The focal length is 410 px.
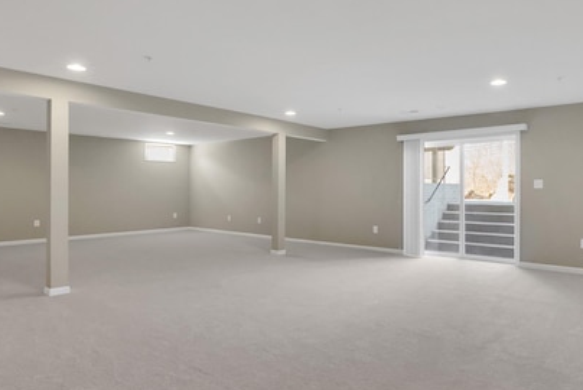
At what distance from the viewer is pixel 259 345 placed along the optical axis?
310cm

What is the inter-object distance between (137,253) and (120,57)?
430 cm

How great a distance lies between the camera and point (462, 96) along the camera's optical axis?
5042 mm

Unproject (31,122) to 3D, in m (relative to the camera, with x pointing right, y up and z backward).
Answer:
(-4.56, 1.30, -7.69)

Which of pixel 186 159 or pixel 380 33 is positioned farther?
pixel 186 159

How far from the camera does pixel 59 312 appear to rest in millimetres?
4057

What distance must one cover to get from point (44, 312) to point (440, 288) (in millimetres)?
4093

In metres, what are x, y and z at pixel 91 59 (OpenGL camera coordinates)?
(-1.83, 1.25, -3.96)

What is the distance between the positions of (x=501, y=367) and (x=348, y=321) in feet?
4.31

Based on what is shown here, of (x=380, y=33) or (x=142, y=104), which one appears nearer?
(x=380, y=33)

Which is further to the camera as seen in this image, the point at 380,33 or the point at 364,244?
the point at 364,244

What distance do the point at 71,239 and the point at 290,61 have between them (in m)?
7.23

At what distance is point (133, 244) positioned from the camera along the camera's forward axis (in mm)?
8346

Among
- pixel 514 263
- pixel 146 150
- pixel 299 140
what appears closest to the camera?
pixel 514 263

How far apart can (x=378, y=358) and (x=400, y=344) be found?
328mm

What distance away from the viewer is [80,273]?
572 cm

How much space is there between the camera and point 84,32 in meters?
3.26

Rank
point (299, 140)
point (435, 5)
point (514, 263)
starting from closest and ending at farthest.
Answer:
point (435, 5)
point (514, 263)
point (299, 140)

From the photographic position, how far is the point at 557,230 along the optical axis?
18.0ft

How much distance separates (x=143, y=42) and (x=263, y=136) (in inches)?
233

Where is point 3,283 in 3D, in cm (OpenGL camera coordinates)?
(-341, -105, -528)

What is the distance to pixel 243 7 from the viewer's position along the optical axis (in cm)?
271

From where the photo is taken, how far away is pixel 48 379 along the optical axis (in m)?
2.69
